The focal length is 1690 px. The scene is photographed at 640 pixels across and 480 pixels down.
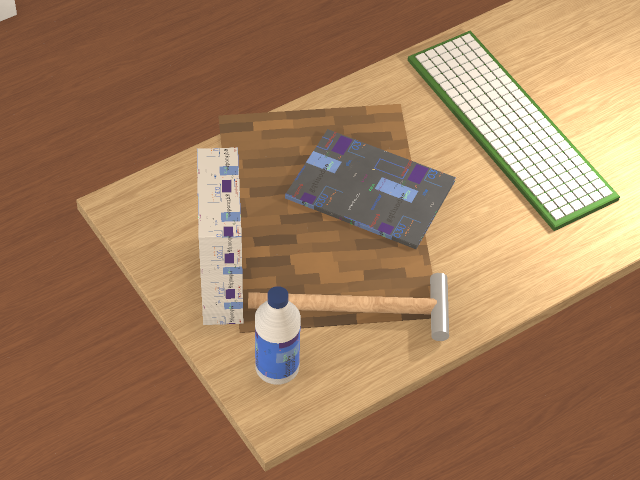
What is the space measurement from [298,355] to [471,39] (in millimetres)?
748

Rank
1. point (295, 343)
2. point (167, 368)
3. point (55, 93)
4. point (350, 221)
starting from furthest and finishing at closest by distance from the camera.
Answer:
point (55, 93)
point (167, 368)
point (350, 221)
point (295, 343)

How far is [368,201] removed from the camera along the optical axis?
8.904 ft

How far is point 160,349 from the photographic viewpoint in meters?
3.409

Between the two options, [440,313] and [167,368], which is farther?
[167,368]

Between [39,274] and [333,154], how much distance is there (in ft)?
3.224

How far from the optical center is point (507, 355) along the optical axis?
3420 mm

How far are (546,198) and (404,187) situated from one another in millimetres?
229

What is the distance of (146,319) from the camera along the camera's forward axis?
11.331 ft

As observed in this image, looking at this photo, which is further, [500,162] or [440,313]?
[500,162]

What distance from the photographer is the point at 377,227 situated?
2681 millimetres

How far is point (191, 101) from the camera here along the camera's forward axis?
3.829 meters

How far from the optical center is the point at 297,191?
2723mm

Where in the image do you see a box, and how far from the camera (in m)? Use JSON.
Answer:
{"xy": [220, 235], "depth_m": 2.400}

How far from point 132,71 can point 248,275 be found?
1368mm

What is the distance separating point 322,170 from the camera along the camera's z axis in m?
2.752

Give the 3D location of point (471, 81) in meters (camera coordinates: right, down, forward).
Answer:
(0.258, -0.270, 2.875)

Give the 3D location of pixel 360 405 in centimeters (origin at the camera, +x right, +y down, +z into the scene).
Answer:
(6.0, 24.4, 248.8)

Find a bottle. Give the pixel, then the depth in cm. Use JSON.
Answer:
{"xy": [277, 338], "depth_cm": 241.3}
